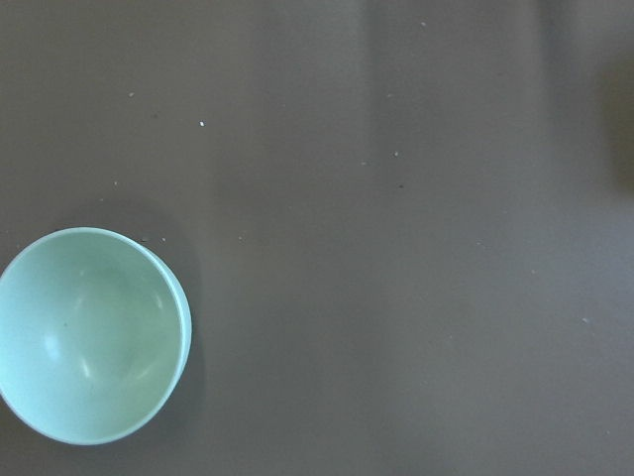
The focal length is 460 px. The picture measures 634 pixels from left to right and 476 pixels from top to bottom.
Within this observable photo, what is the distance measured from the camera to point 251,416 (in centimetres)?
33.0

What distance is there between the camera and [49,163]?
355 millimetres

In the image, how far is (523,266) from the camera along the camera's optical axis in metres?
0.315

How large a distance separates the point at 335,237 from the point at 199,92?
0.491 ft

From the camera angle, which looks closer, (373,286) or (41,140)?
(373,286)

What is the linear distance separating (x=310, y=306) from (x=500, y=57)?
0.222 m

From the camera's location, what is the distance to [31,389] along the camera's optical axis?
0.308 m

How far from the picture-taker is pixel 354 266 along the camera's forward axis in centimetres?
32.7

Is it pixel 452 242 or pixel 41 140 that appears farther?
pixel 41 140

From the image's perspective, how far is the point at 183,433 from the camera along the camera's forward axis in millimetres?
335

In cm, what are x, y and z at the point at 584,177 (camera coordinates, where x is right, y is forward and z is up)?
(18.3, 31.3, 4.1)

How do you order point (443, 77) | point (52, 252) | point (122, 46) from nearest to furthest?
point (52, 252), point (443, 77), point (122, 46)

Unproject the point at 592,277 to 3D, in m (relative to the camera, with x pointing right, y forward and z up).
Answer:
(0.186, 0.310, -0.028)

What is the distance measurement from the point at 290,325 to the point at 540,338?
0.172 metres

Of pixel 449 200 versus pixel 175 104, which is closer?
pixel 449 200

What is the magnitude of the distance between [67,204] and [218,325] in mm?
150

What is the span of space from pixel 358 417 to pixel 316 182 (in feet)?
0.555

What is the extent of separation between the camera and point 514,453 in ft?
1.017

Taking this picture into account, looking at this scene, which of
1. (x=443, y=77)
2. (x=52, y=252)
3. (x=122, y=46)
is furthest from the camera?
(x=122, y=46)

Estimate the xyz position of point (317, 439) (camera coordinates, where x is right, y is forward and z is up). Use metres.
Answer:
(-0.001, 0.324, -0.144)

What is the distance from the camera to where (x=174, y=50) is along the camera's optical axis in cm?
34.8

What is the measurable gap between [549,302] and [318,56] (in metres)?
0.239

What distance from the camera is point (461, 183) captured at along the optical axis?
322 millimetres
